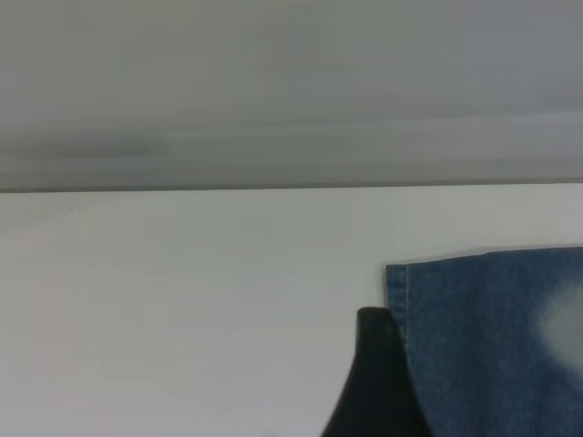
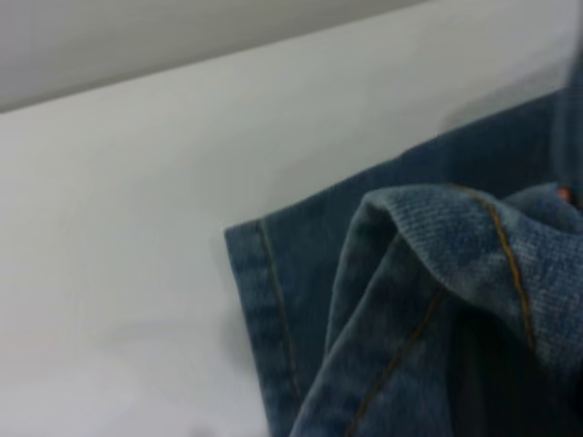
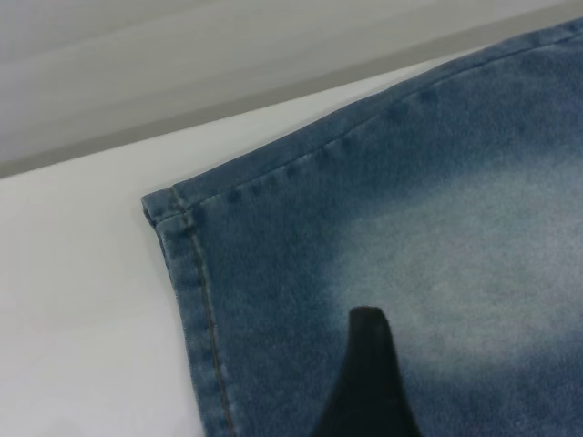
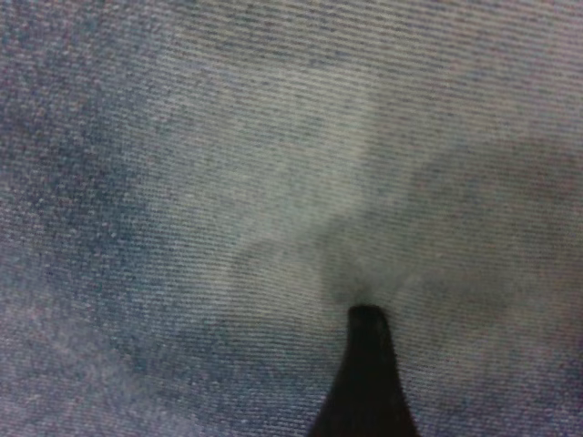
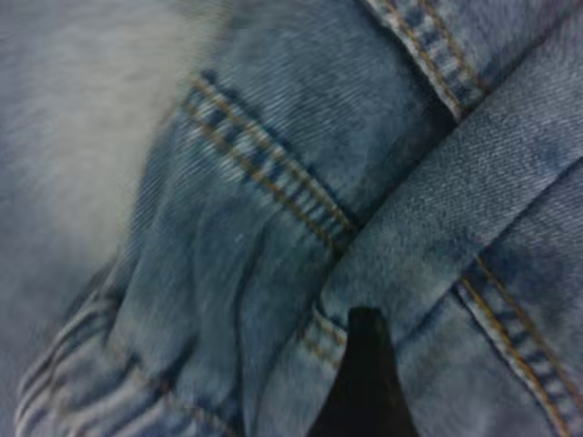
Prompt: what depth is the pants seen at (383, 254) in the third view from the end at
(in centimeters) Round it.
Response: ~29 cm

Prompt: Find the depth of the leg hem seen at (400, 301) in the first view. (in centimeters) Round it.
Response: ~47 cm

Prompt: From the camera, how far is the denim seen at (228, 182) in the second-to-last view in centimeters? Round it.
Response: ~11 cm

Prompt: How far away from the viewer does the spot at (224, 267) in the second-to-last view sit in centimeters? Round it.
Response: ~12 cm

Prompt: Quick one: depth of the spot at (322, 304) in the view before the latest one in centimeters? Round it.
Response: ~12 cm

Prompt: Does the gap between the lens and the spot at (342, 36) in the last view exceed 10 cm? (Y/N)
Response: Y

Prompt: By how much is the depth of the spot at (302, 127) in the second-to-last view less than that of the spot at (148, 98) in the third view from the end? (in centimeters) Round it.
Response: 26 cm

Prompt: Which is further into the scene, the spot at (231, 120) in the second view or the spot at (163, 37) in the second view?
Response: The spot at (163, 37) in the second view

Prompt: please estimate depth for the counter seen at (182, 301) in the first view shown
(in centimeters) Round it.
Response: ~48 cm

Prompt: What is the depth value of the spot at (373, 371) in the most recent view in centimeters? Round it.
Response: ~10 cm

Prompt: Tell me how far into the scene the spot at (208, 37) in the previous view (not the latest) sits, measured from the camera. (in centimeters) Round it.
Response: ~10 cm

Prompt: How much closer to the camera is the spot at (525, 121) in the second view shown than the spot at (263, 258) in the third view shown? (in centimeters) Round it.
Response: 4 cm

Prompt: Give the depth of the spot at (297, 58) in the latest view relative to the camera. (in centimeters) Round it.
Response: ~16 cm

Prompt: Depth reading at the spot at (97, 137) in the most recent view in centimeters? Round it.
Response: ~17 cm

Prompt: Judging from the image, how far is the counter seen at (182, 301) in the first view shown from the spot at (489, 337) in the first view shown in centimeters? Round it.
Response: ~25 cm

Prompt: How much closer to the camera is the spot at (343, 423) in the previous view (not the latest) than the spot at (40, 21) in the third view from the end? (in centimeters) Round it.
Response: 21 cm

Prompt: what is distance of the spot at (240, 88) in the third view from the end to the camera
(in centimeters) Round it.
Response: ~38 cm

